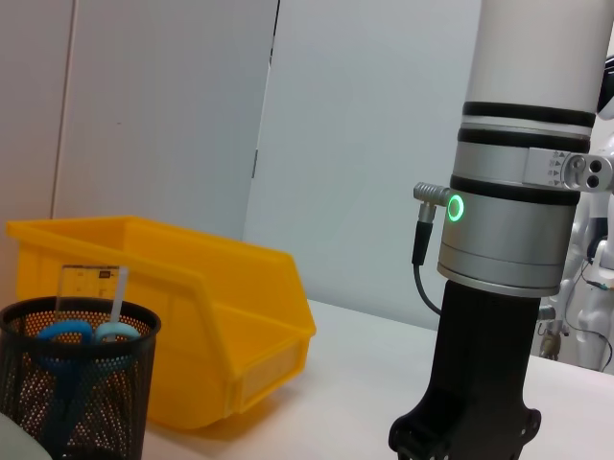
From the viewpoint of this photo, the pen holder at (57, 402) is 29.7 centimetres away.
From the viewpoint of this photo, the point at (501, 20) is 25.1 centimetres away.
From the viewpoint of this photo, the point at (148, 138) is 63.9 centimetres away.
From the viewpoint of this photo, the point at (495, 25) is 25.3 centimetres away.
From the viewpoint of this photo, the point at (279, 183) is 88.4 centimetres away.
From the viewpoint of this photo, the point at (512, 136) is 25.1 centimetres away.
